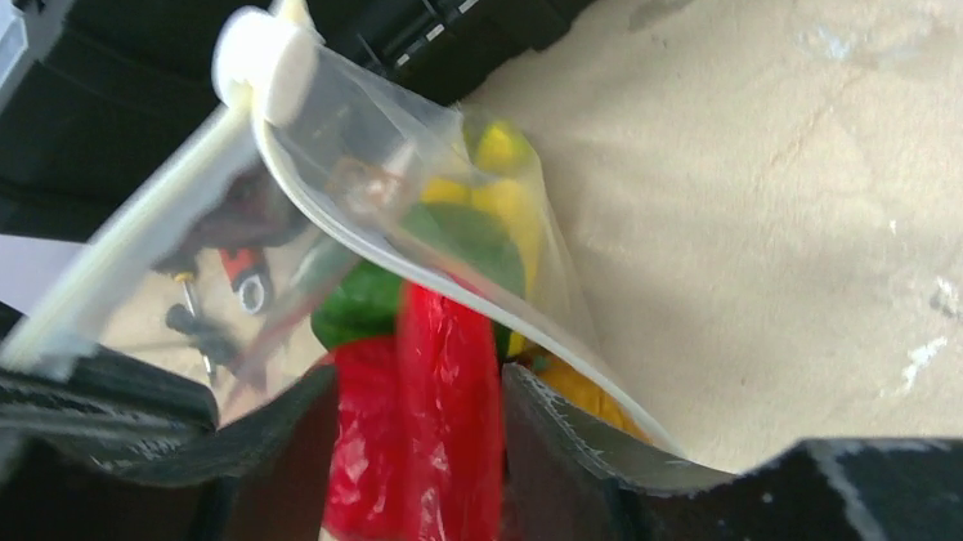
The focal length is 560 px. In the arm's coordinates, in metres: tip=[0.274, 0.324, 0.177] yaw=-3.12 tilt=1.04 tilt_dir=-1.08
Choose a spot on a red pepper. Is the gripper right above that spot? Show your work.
Red pepper: pixel (438, 361)
Where the gripper would land: (468, 369)
Error right in the image ~ -0.008 m
Error up in the image ~ 0.002 m
Image right, in the arm's axes = (cos(yaw), sin(yaw)) = (cos(-3.12), sin(-3.12)) = (-1.000, -0.022)
Image up, in the arm's axes = (-sin(yaw), cos(yaw)) = (0.022, -1.000)
Move = error right * image right + error up * image up = -0.008 * (-1.000, -0.022) + 0.002 * (0.022, -1.000) = (0.008, -0.002) m
Goal = tip + move = (0.274, 0.324) + (0.008, -0.002) = (0.282, 0.322) m
Length of the move = sqrt(0.008**2 + (-0.002)**2) = 0.008 m
Lined up (within 0.02 m)? 0.008 < 0.02, so yes
